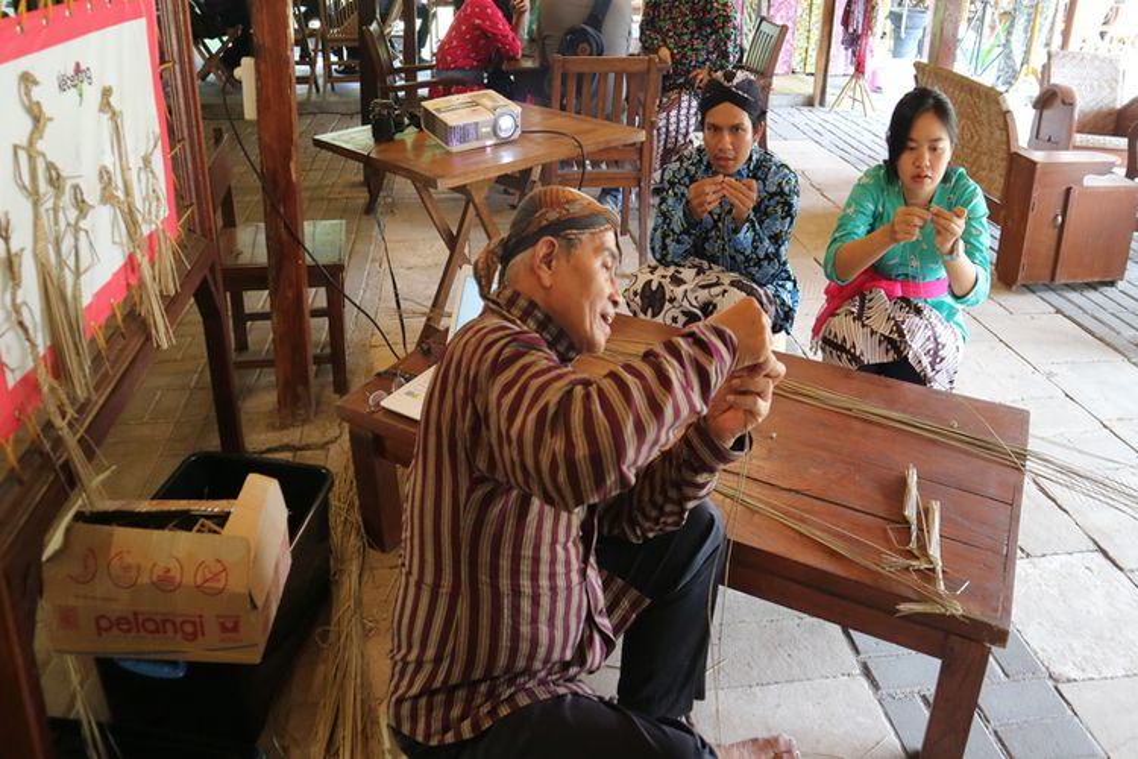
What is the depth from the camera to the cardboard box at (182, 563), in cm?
148.8
